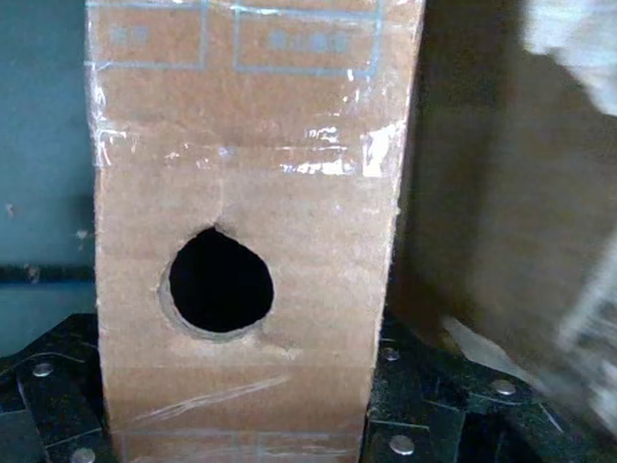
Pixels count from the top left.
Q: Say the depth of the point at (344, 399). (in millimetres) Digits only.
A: 110
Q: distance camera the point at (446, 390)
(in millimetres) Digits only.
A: 119
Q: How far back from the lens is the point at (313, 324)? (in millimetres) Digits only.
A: 105
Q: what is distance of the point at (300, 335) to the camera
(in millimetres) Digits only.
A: 105
